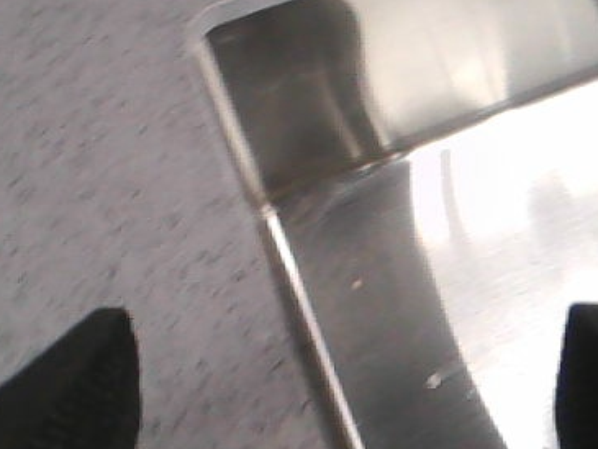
As seen in the photo, which lies farther from the camera: the spot at pixel (56,51) or the spot at pixel (330,244)? Answer: the spot at pixel (330,244)
What's the as-the-crow-flies distance from the spot at pixel (200,272) to the spot at pixel (0,17)? Answer: 5.7 inches
At what distance from the camera does the spot at pixel (154,23) appear? Answer: 13.3 inches
I'm wondering how far the spot at pixel (56,51) is from the spot at pixel (330,244). Answer: 9.1 inches
What distance separates the spot at pixel (20,136) from the camera? Answer: 12.6 inches
